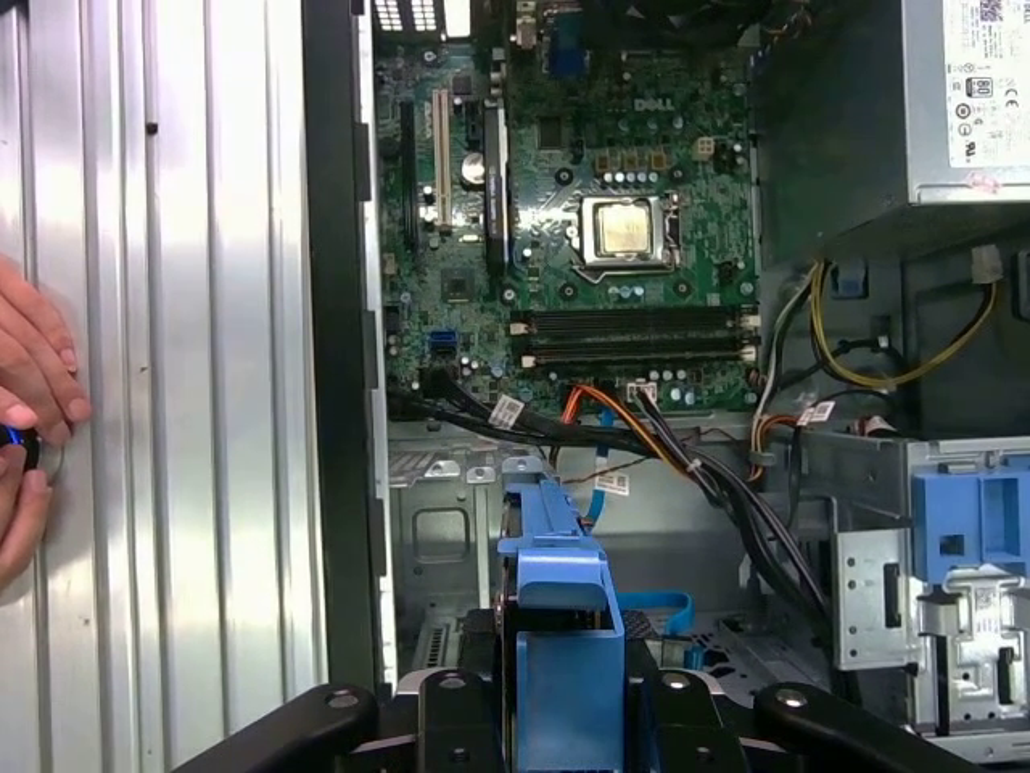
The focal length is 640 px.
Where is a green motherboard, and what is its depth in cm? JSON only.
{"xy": [567, 240], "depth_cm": 41.7}
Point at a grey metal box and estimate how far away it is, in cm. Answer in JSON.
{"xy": [866, 129], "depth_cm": 31.1}
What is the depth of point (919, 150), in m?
0.282
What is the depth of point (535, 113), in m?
0.418
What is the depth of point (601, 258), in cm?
41.6
